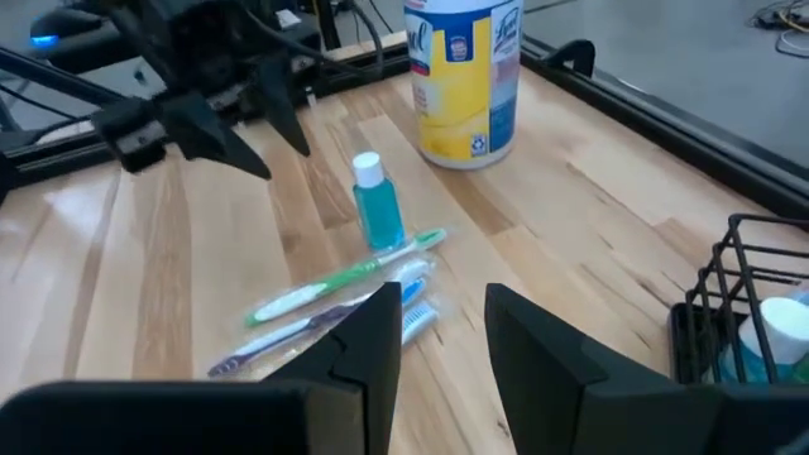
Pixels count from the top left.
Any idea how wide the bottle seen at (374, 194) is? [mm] about 33 mm
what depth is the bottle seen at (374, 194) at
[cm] about 33.5 cm
